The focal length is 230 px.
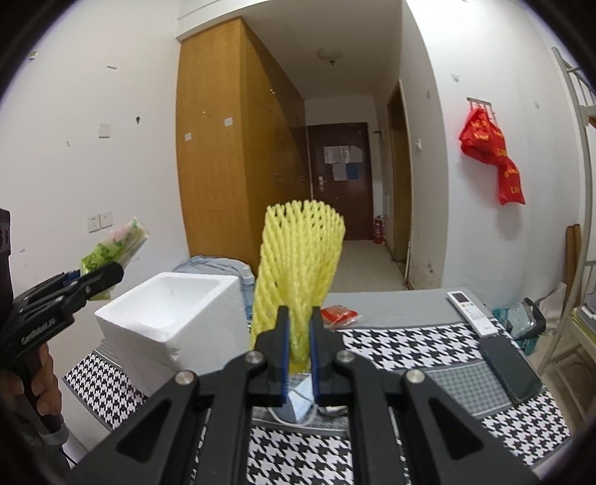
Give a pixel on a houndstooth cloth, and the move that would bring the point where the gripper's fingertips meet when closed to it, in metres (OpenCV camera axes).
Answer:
(409,347), offset (0.202, 0.134, 0.227)

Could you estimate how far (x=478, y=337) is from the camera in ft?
1.071

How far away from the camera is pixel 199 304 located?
0.835 ft

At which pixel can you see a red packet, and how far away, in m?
(339, 315), 0.451 m

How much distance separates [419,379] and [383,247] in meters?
3.544

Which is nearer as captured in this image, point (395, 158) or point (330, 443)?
point (330, 443)

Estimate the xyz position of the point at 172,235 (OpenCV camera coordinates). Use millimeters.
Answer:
(-927, -138, 1491)

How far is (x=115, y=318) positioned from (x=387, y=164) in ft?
10.720

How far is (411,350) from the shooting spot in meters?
0.346

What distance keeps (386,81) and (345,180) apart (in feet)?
6.078

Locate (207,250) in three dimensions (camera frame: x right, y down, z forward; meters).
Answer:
(-0.699, -0.030, 1.652)

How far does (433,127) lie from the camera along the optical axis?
1124 millimetres

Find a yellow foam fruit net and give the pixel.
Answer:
(298,261)

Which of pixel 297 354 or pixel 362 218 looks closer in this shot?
pixel 297 354

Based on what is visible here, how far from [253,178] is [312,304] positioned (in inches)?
61.94

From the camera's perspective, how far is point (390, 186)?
9.115 feet

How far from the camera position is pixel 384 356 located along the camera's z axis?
1.137 feet

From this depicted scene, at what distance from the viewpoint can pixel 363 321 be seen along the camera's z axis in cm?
45.8

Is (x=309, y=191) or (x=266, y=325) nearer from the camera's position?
(x=266, y=325)

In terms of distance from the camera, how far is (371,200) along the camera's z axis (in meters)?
3.656

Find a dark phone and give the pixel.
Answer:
(510,369)

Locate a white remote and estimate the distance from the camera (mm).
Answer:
(471, 312), 382 mm

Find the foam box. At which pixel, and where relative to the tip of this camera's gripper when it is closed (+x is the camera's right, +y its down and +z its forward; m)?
[167,313], offset (-0.247, 0.076, 0.238)
